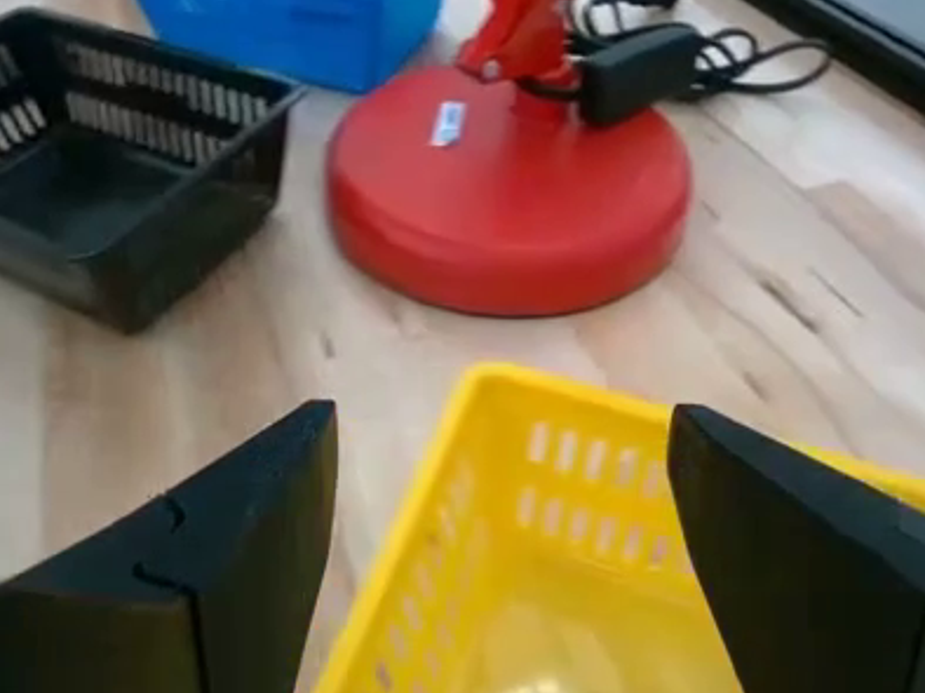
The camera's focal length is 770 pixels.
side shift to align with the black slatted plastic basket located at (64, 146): 0.182 m left.
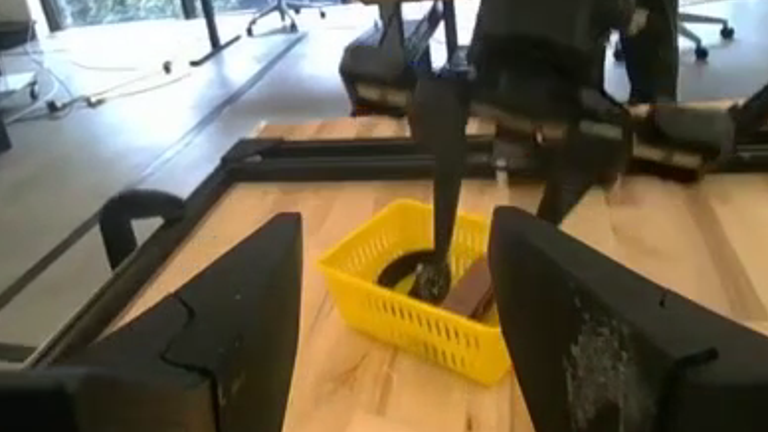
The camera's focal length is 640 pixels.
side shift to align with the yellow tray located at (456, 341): 0.059 m right.
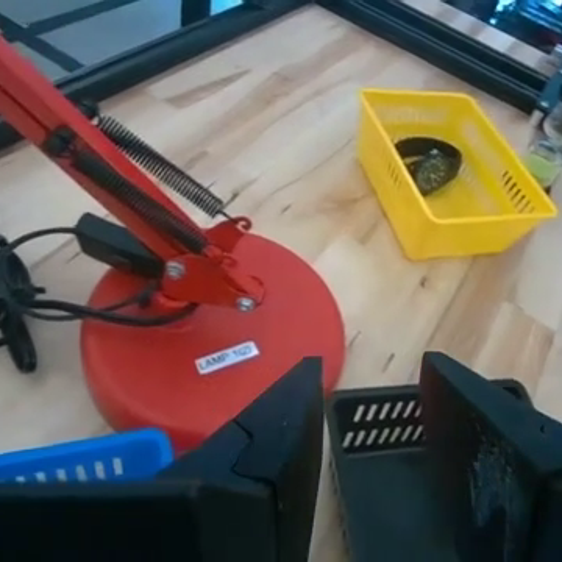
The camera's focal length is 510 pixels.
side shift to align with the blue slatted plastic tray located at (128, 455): 0.093 m left.
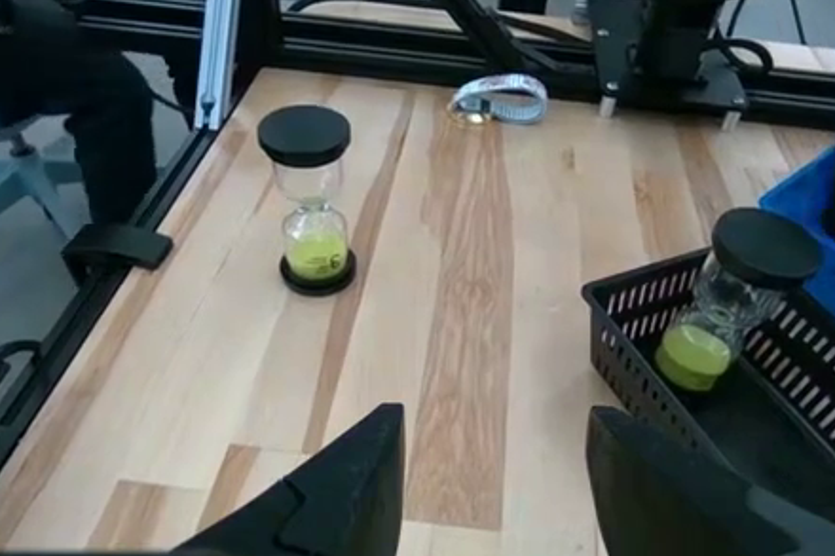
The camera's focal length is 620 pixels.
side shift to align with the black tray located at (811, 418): 0.184 m right.
